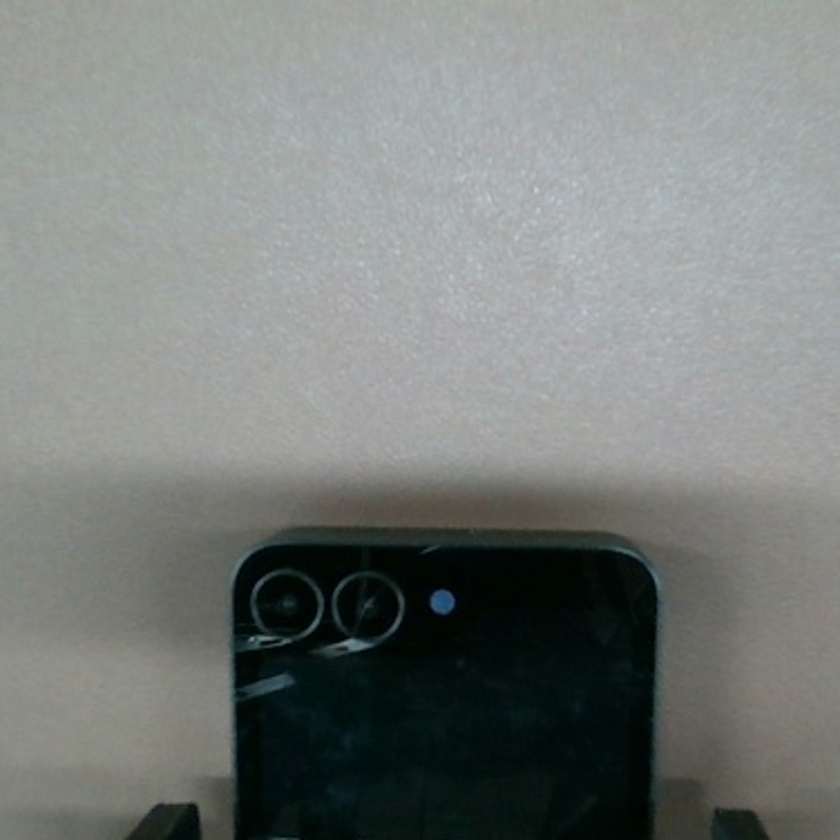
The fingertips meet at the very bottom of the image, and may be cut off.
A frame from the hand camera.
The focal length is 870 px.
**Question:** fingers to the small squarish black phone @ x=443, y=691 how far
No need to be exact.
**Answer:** 0.04 metres

